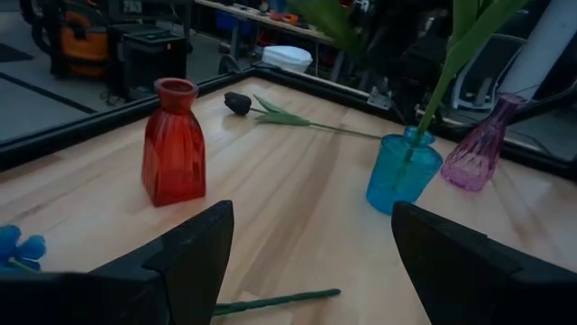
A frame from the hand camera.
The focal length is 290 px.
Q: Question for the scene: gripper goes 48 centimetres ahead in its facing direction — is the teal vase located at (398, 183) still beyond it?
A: Nope
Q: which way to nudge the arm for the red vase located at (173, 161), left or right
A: Left
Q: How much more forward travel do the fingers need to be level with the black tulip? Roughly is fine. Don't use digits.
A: Forty centimetres
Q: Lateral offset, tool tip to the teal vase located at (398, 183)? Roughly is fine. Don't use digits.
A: Right by eleven centimetres
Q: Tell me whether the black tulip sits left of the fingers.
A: Yep
